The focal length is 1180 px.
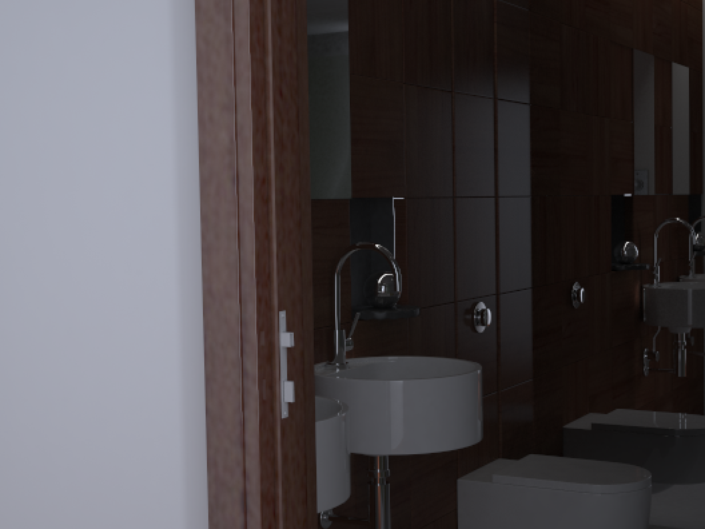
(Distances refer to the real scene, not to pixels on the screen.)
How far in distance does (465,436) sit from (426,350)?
0.76 metres

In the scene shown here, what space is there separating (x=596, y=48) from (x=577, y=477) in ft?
4.72

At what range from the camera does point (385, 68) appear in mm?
3207

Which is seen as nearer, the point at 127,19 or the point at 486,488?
the point at 127,19

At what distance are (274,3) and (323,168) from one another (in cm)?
144

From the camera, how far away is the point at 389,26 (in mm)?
3225

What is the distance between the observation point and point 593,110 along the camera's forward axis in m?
3.99

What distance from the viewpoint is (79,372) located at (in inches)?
66.5

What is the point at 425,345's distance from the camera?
135 inches

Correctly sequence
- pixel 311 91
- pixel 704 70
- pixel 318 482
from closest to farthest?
pixel 318 482
pixel 311 91
pixel 704 70

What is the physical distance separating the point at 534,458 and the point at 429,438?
1232mm

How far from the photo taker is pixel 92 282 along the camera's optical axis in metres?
1.67

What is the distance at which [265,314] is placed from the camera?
1489 mm

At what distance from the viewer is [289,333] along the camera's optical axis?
150cm

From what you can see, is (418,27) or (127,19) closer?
(127,19)

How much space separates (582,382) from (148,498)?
2650mm

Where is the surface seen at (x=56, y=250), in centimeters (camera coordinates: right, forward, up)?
(-43, 170, 2)

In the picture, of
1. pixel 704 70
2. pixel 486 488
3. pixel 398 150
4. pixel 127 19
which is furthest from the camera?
pixel 704 70

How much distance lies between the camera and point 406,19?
10.9ft

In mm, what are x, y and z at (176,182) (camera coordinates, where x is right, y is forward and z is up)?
(-235, 1583, 110)

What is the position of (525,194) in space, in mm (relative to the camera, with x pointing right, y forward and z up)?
(592, 4063, 240)

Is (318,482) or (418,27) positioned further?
(418,27)

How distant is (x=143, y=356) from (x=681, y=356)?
8.69 ft
